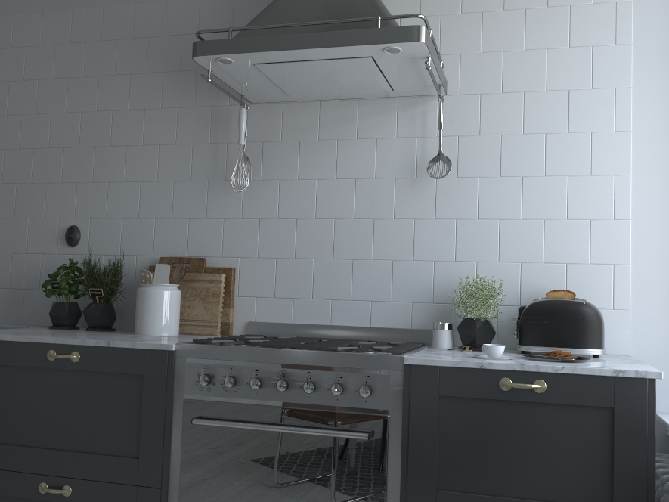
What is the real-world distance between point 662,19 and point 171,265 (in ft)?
7.19

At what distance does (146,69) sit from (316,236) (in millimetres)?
1135

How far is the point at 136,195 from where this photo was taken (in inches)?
120

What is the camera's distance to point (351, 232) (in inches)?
108

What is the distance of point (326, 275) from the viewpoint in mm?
2768

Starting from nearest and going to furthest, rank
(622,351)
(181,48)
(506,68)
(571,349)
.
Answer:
1. (571,349)
2. (622,351)
3. (506,68)
4. (181,48)

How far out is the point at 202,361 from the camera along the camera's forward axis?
2230 mm

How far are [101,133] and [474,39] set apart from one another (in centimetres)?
172

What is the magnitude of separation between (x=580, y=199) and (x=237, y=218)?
140 centimetres

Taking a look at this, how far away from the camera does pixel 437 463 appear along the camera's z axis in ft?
6.51

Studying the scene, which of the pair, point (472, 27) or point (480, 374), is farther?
point (472, 27)

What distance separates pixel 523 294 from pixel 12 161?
2446mm

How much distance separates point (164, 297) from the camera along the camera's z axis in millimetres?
2695

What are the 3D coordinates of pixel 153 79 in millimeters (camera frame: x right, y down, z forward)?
(-819, -777, 3072)

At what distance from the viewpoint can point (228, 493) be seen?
216 centimetres

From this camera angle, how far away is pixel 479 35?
2.67 m

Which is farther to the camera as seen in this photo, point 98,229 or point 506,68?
point 98,229

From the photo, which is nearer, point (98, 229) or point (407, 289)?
point (407, 289)

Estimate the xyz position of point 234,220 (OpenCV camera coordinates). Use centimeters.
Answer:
(-43, -13, 290)

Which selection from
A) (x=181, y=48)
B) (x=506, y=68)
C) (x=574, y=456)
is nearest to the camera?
(x=574, y=456)

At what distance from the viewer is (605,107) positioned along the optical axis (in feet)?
8.24

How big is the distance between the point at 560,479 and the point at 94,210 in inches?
90.0

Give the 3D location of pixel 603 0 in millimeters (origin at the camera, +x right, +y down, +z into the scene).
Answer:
(1029, -958, 2543)
